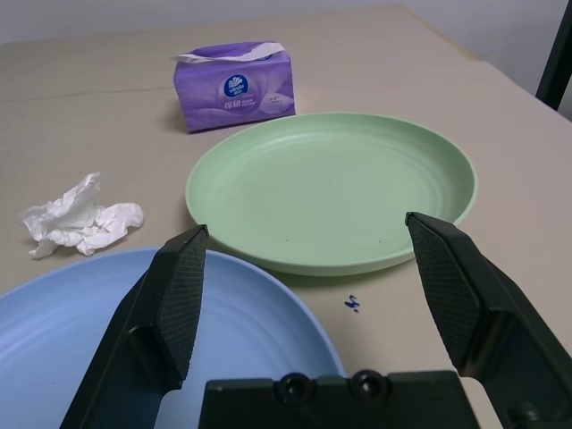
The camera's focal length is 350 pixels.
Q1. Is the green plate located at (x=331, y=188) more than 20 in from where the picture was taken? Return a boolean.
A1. False

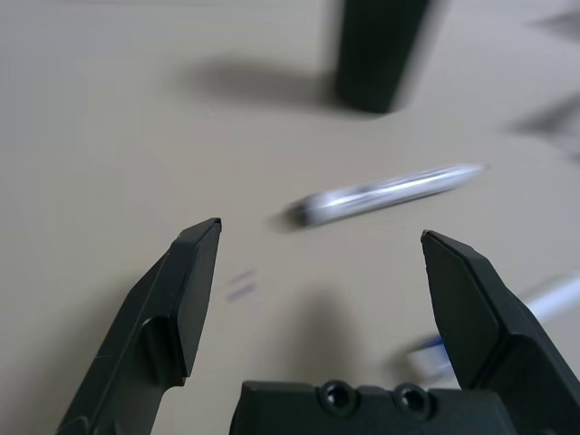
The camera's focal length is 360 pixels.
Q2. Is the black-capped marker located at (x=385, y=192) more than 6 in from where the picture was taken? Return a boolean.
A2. True

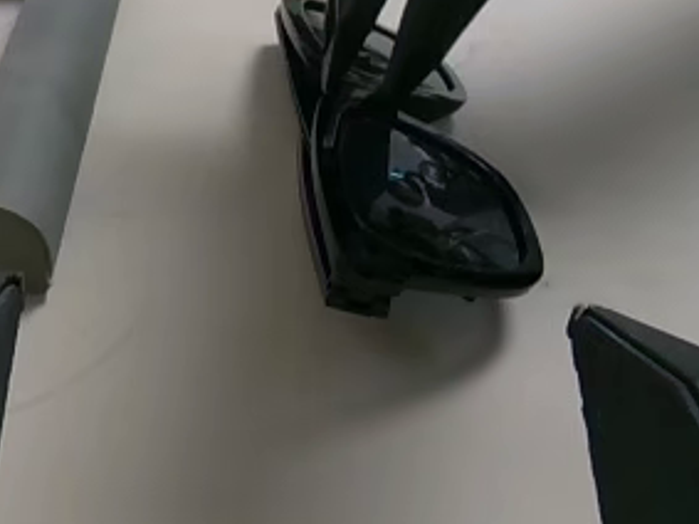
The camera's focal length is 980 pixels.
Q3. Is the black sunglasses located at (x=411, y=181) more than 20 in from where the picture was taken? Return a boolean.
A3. False

